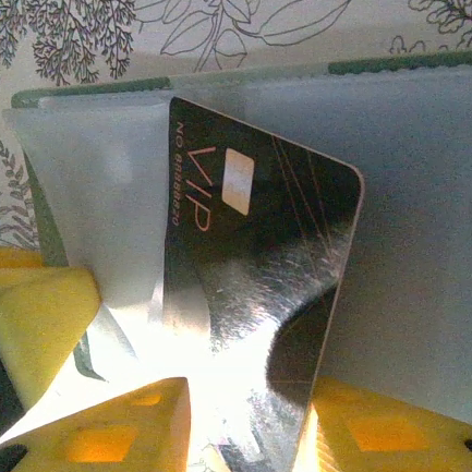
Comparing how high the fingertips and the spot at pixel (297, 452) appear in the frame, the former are higher.
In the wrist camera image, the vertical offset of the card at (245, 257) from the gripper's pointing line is 3.0 centimeters up.
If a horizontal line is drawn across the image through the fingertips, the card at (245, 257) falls above it.
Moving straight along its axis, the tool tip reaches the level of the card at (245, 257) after 0.8 centimeters.
